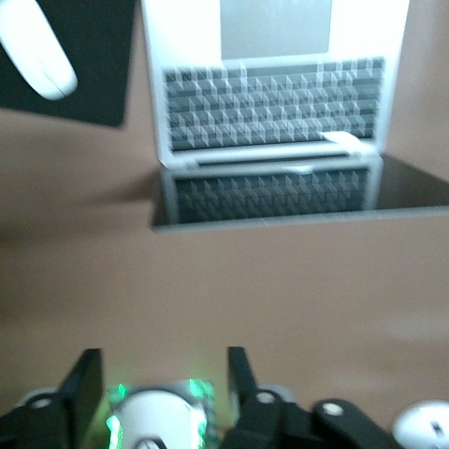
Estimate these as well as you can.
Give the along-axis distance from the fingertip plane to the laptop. about 0.307 m
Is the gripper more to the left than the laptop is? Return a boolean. true
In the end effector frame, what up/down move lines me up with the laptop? up by 0.210 m
